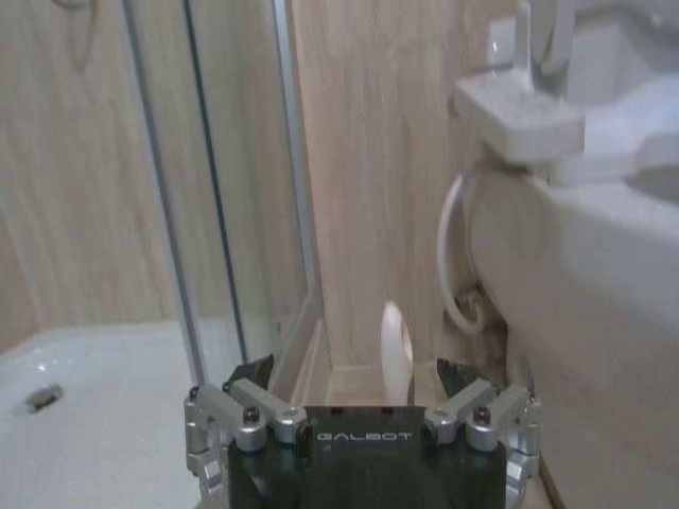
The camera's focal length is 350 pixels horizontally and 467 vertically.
Question: Tell me the distance from the viewpoint to pixel column 35, row 88. Measure in inches.
Answer: 33.9

Question: depth check: pixel column 628, row 257 vs pixel column 412, row 189, which is farther
Answer: pixel column 412, row 189

Question: Which of pixel column 23, row 306 or pixel column 428, row 208 is the shorter distance from the camera?
Answer: pixel column 428, row 208

